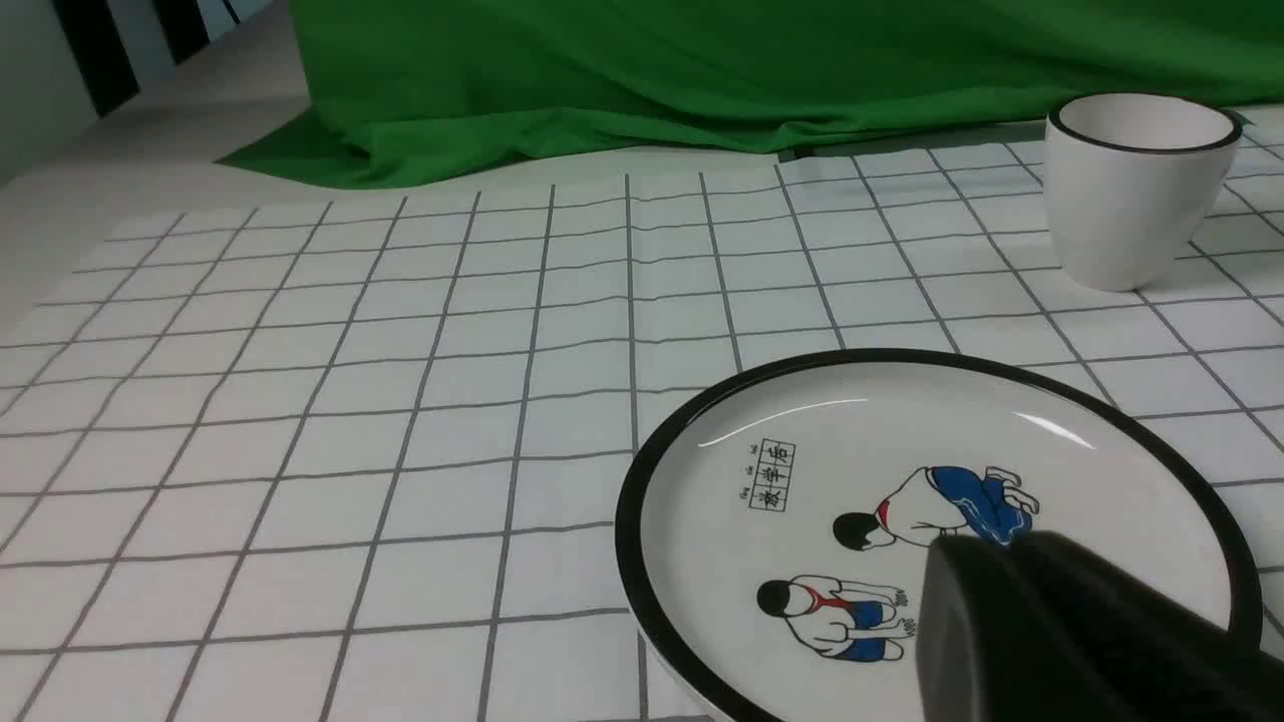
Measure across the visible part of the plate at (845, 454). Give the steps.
True span ≈ 18.6 cm
Opposite edges: (625, 588), (1188, 465)
Span in the image = √((1188 - 625)² + (588 - 465)²) = 576 px
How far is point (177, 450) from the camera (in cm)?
37.6
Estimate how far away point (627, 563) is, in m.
0.275
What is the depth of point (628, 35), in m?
0.591
